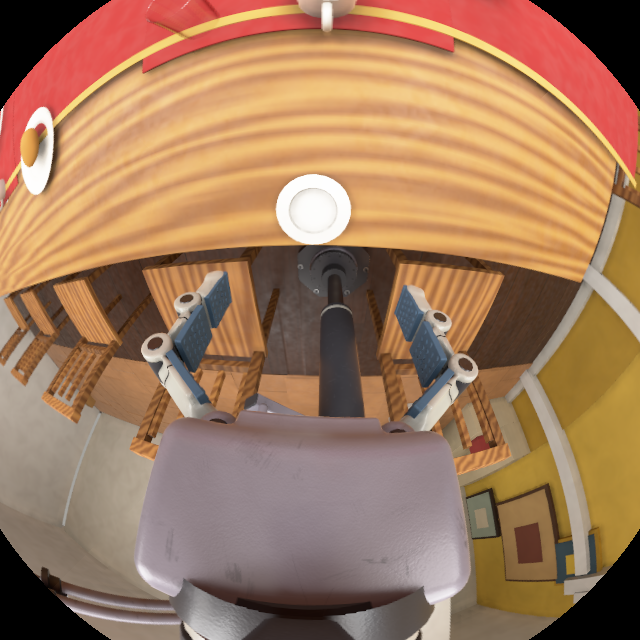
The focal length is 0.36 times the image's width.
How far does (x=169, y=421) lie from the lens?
2.756 metres

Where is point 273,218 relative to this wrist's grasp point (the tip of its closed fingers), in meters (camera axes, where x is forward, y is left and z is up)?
(0.166, 0.064, 0.128)

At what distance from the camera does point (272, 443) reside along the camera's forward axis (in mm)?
45

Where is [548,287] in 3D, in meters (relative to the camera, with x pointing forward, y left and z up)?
(1.153, -1.786, 0.254)

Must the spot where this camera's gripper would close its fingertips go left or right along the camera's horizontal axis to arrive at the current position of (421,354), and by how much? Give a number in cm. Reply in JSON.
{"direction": "right", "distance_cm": 5.4}

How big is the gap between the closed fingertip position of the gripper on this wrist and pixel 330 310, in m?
0.640

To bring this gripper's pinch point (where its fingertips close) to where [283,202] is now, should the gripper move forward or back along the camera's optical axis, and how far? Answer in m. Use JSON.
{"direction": "forward", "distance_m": 0.145}

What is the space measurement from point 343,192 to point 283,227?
98 millimetres

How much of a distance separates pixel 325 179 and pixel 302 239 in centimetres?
9.4

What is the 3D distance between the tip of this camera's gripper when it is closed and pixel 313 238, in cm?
20.6

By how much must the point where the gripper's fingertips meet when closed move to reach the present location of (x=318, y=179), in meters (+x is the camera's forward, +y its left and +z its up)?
(0.125, -0.001, 0.166)

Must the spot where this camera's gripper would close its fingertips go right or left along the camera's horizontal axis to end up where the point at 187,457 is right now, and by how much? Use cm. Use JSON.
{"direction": "left", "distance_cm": 2.6}

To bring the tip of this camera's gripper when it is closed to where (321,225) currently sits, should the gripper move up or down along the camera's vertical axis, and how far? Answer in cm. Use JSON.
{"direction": "up", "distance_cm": 11.7}

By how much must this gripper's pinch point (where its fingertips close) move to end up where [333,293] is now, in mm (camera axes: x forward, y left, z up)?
(758, -56, 86)

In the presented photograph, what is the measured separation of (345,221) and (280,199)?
9.6cm

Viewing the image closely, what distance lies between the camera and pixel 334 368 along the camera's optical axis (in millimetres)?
587

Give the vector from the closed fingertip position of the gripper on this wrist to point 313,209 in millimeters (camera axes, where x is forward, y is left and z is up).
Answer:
(156, 6, 135)

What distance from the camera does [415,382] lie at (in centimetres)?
183.3

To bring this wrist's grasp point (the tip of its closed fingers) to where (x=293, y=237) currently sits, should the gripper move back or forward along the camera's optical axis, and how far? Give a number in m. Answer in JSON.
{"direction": "forward", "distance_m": 0.181}

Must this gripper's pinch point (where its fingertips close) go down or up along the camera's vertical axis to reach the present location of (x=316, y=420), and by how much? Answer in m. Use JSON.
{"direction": "down", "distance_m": 0.044}
